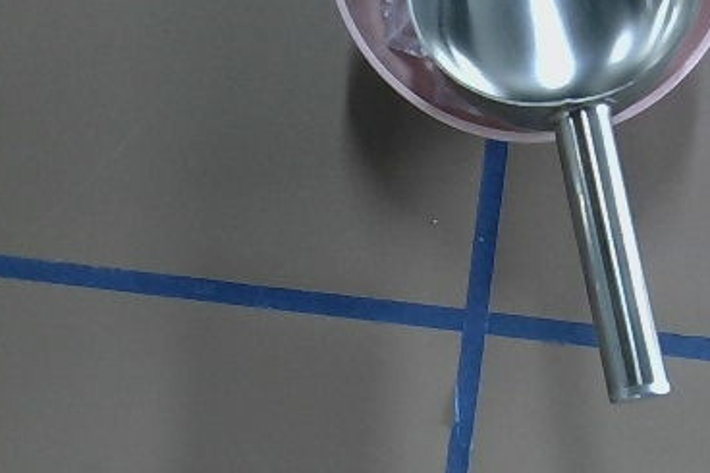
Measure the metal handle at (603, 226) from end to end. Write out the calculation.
Real span ~ 9.3 cm
Edge pixels: (579, 110), (640, 397)
Span in pixels = sqrt((640 - 579)**2 + (397 - 110)**2) = 293 px
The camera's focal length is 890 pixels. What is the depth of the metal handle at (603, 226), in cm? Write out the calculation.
Distance = focal length * real span / span in pixels = 890 * 9.3 / 293 = 28.2 cm
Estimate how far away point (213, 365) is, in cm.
39.1
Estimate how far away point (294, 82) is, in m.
0.39
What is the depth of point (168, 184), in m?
0.39
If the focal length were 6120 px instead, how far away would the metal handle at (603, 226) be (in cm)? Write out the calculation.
Distance = focal length * real span / span in pixels = 6120 * 9.3 / 293 = 194.3 cm
